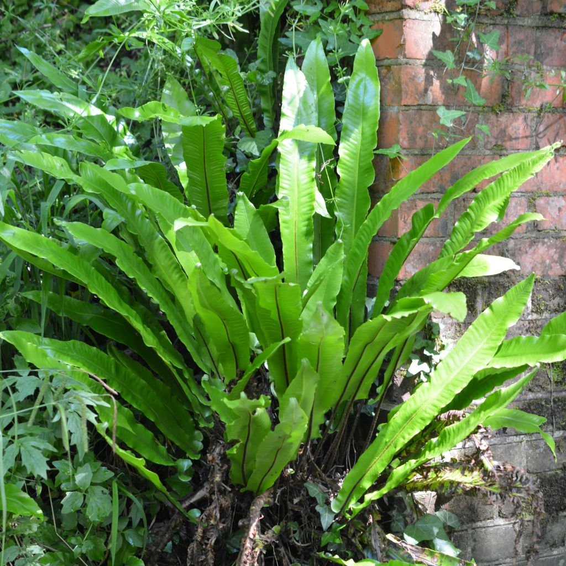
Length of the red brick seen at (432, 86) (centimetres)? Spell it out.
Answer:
Twenty-one centimetres.
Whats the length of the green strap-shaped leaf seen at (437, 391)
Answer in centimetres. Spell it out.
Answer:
Forty-seven centimetres.
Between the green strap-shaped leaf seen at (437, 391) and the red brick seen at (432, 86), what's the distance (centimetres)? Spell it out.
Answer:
Fifty-five centimetres.
